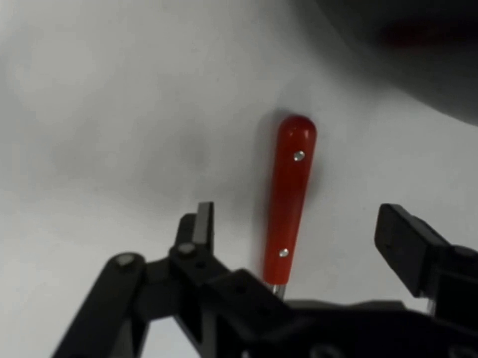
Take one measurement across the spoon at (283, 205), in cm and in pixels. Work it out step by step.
Physical size ≈ 1.7 cm
Endpoints: (268, 203), (302, 208)
Apparent size = √((302 − 268)² + (208 − 203)²) = 34 px
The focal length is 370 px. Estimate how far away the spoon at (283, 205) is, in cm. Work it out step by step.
Depth = focal length × physical size / apparent size = 370 × 1.7 / 34 = 18.5 cm
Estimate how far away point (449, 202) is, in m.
0.199
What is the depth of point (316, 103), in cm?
16.9
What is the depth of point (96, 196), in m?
0.168
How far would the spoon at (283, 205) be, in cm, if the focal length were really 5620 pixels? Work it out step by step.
Depth = focal length × physical size / apparent size = 5620 × 1.7 / 34 = 281.0 cm
